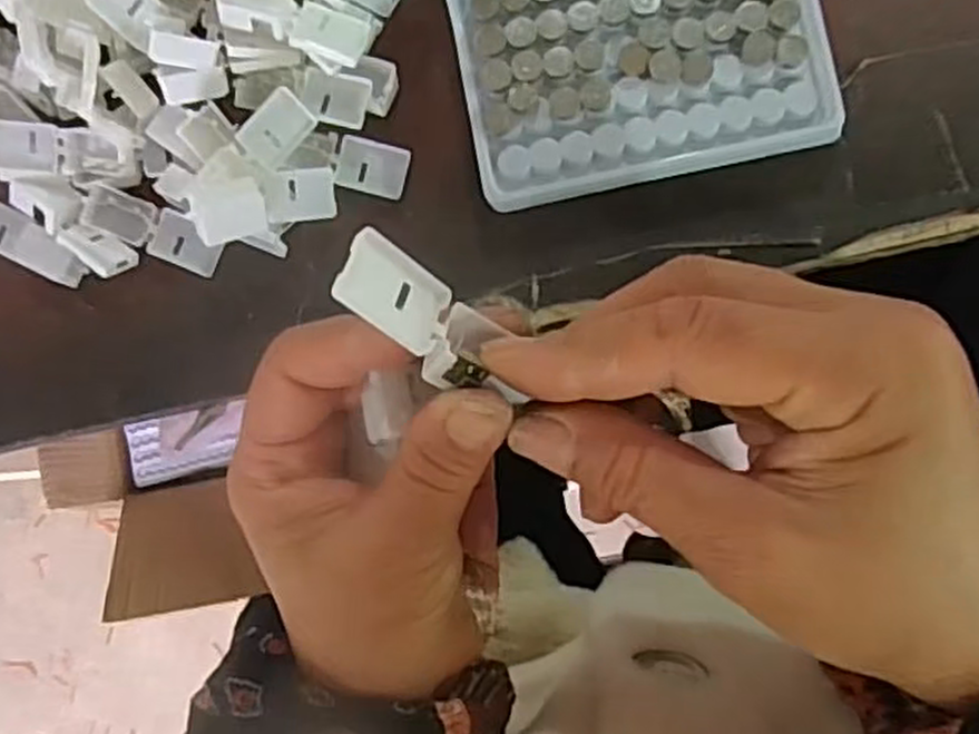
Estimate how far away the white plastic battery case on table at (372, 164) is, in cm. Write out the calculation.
Edge pixels: (335, 158), (407, 178)
True size ≈ 2.9 cm
Apparent size = √((407 - 335)² + (178 - 158)²) = 75 px
Focal length ≈ 890 px
Depth = focal length · true size / apparent size = 890 · 2.9 / 75 = 34.4 cm
